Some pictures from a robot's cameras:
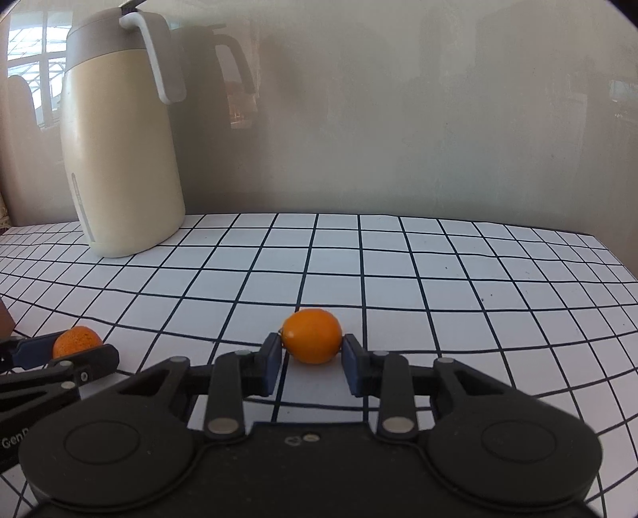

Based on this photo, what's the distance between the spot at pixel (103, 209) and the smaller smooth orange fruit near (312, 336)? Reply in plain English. 25.1 centimeters or so.
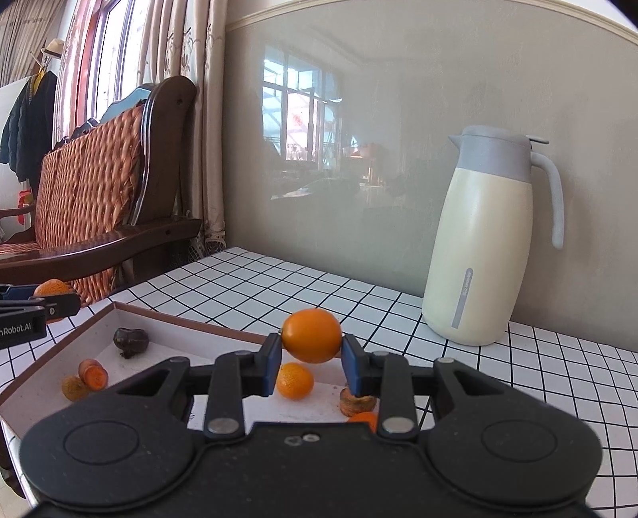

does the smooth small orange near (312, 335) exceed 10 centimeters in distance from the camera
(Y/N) Y
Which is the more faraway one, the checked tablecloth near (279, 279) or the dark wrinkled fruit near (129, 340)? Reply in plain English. The checked tablecloth, I'd say.
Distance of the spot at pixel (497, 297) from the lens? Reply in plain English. 30.9 centimeters or so.
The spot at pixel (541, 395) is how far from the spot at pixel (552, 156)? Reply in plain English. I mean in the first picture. Estimated: 32.9 centimeters.
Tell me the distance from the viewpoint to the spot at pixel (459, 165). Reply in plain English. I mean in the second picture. Around 31.8 centimeters.
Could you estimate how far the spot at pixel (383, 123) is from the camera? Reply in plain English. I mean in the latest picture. Approximately 44.8 centimeters.
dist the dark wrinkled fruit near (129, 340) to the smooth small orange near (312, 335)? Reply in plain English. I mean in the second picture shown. Roughly 24.4 centimeters.
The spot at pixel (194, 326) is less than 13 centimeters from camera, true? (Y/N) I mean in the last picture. N
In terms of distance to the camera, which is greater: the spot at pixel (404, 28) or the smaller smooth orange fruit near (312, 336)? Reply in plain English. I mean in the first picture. Farther: the spot at pixel (404, 28)
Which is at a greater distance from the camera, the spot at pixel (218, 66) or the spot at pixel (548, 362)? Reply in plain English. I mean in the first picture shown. It would be the spot at pixel (218, 66).
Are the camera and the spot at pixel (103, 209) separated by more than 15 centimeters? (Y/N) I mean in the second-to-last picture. Y
